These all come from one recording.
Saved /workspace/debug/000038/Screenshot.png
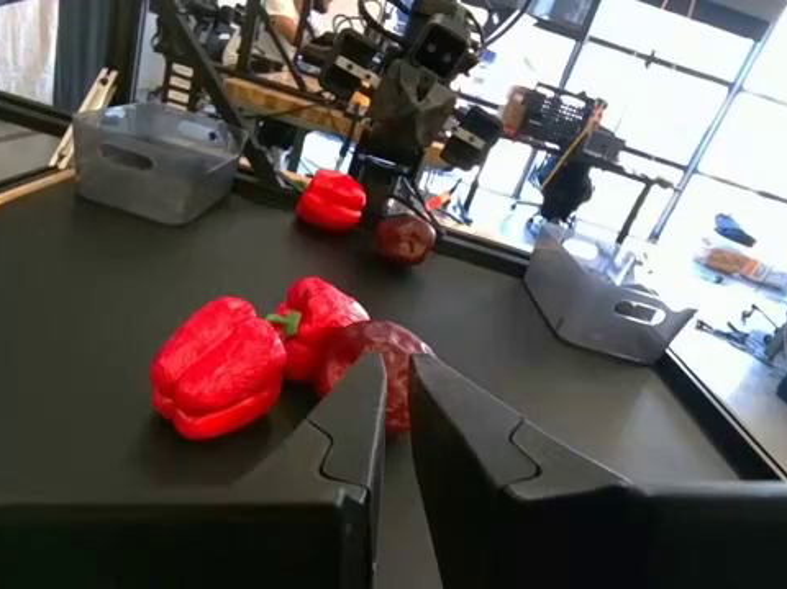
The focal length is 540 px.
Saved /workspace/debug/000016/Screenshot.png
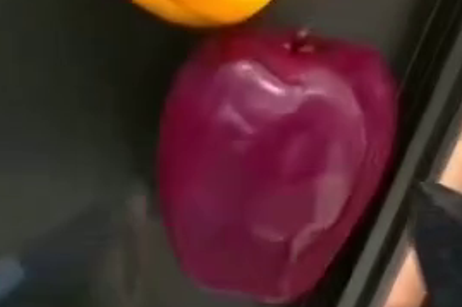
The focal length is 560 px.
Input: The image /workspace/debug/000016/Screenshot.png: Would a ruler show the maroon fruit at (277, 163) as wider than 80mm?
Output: no
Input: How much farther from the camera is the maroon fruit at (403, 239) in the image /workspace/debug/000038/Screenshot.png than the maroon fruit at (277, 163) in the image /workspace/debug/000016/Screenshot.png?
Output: 487mm
